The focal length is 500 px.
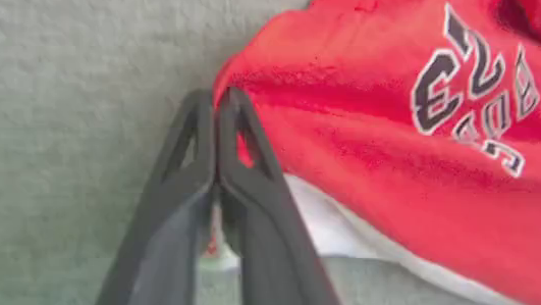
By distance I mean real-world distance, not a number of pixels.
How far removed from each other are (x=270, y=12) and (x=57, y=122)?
2.83 inches

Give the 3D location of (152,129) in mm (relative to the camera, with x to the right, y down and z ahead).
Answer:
(-29, -6, 123)

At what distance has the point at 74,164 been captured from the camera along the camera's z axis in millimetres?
111

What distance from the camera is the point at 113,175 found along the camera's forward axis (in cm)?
11.6

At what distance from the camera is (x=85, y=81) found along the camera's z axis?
0.373 feet

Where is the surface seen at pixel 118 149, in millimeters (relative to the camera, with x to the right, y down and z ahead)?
(-36, 0, 117)

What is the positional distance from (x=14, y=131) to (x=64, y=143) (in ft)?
0.037

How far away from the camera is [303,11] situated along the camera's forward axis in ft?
0.497

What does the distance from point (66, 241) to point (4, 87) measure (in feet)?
0.120

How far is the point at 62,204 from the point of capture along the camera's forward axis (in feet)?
0.359

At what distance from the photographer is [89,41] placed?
115mm

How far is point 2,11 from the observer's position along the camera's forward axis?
103 mm

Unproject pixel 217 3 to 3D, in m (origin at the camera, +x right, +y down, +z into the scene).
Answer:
(-0.015, -0.042, 0.139)

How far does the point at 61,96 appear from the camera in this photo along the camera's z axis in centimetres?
11.1

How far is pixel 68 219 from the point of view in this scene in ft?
0.362
